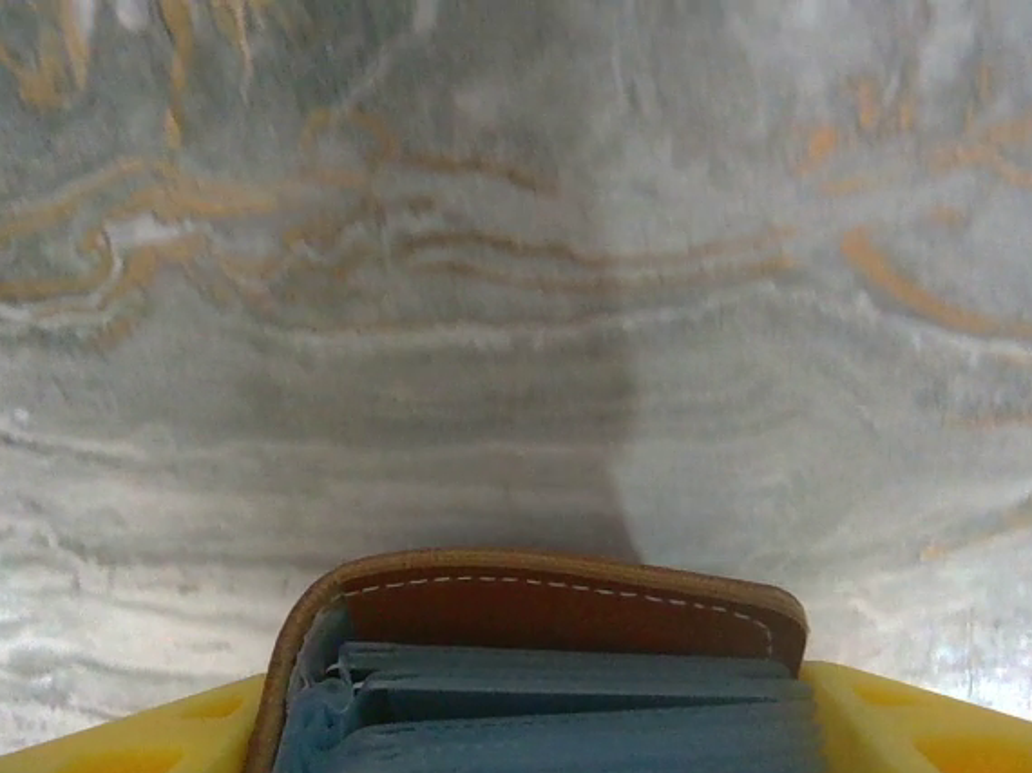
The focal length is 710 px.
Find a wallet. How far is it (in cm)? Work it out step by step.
Location: (473, 706)
Edge pixels: (259, 709), (812, 709)
Apparent size = 812 - 259 = 553 px
Physical size ~ 6.3 cm
Depth = focal length * physical size / apparent size = 710 * 6.3 / 553 = 8.1 cm
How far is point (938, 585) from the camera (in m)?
0.104
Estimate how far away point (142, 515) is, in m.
0.097
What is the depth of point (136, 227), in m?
0.077
